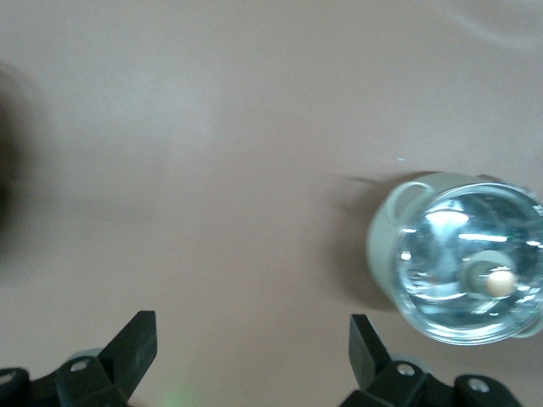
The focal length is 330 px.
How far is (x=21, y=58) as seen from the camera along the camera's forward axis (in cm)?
55.5

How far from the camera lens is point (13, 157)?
1.916 ft

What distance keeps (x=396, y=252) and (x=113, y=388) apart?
0.429 meters

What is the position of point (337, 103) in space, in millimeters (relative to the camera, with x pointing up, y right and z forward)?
(177, 107, 558)

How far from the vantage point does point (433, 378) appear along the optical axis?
0.108m

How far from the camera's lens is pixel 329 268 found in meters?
0.607

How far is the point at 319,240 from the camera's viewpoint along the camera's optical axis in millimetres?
598

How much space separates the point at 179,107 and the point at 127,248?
10.86 inches

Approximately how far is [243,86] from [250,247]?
281 mm

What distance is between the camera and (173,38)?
0.545m

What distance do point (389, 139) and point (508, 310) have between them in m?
0.319

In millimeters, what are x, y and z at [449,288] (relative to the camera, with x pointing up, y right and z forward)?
(-134, 288, 538)

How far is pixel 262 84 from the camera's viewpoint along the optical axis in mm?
555

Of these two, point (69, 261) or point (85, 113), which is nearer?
point (85, 113)

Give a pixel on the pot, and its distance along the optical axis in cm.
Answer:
(379, 253), 51.2 cm

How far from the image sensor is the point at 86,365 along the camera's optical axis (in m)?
0.105

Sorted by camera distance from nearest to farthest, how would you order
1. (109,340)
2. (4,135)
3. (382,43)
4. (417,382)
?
(417,382), (382,43), (4,135), (109,340)

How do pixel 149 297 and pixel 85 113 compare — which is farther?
pixel 149 297
